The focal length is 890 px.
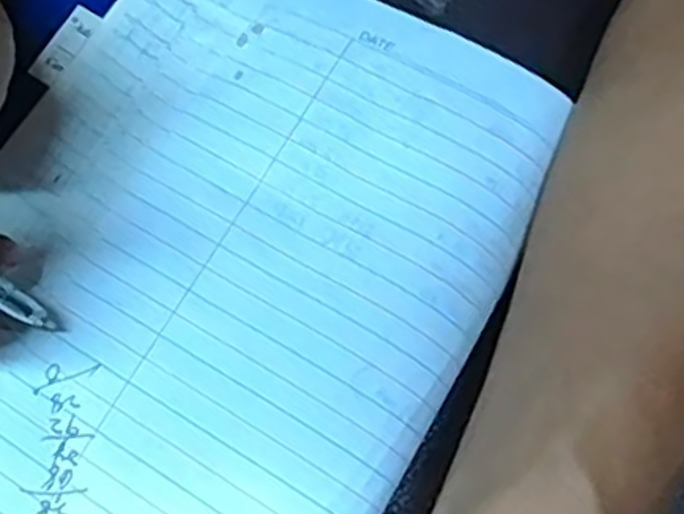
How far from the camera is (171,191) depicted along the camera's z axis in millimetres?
268

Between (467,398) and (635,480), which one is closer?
(635,480)

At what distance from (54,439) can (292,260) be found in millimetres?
84

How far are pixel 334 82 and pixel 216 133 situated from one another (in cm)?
4.0

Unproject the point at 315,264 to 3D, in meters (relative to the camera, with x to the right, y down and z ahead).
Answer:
(-0.008, 0.002, 0.260)

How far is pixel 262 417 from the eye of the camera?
0.803ft

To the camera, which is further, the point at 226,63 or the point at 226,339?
the point at 226,63

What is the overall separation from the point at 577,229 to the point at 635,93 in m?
0.043

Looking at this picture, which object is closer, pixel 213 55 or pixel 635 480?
pixel 635 480

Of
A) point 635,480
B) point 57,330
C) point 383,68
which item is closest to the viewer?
point 635,480

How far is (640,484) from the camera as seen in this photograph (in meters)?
0.224

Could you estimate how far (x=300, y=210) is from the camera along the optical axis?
0.264 metres

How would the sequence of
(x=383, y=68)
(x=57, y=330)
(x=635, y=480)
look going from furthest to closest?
1. (x=383, y=68)
2. (x=57, y=330)
3. (x=635, y=480)

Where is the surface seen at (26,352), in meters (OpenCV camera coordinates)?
(-0.091, 0.027, 0.248)

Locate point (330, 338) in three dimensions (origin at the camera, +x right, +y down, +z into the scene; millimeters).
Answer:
(-4, 22, 253)

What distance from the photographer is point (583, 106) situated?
0.271 metres

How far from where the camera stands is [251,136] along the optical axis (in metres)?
0.272

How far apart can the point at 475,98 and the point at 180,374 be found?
0.397 feet

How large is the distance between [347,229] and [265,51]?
0.065 meters

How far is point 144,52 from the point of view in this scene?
285mm

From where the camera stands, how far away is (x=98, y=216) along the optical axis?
0.265m

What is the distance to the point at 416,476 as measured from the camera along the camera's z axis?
0.256 meters

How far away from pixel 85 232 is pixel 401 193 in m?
0.095
